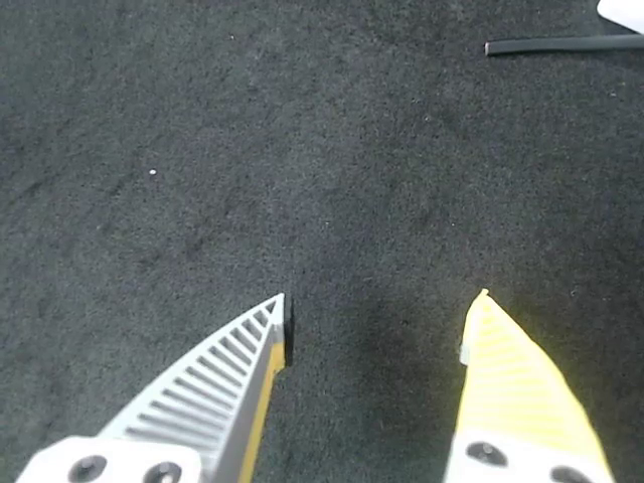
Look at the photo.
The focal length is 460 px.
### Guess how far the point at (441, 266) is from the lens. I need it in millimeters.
162mm from the camera.

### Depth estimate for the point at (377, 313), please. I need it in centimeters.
Its depth is about 16.0cm.

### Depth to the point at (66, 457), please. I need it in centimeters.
I'd estimate 7.1cm.

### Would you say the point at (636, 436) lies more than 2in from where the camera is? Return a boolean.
true

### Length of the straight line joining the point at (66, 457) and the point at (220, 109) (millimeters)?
The distance is about 135mm.

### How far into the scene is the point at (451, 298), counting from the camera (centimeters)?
Looks like 15.9cm.

